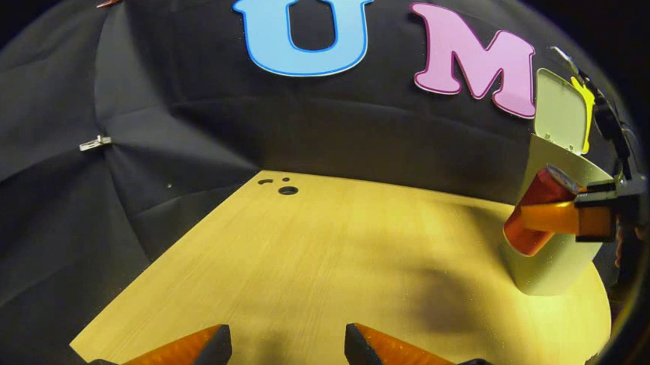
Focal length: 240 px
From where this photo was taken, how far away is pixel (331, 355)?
207 mm
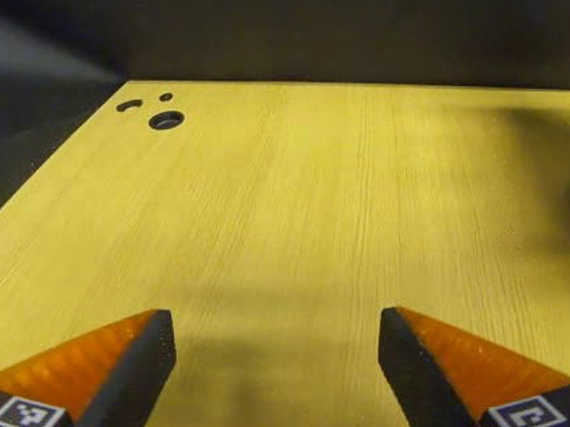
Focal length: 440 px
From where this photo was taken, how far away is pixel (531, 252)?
378 mm
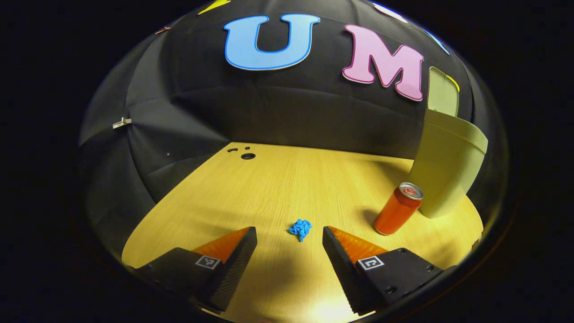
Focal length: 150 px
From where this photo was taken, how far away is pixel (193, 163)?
556 mm
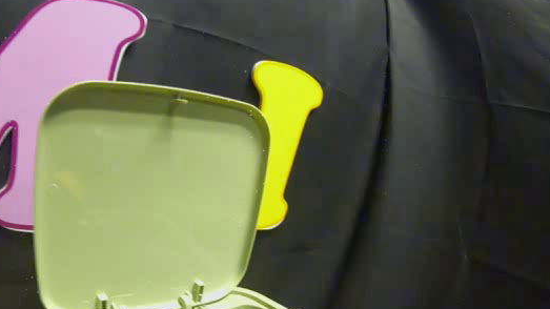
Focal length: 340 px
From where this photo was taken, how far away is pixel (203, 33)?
423 mm
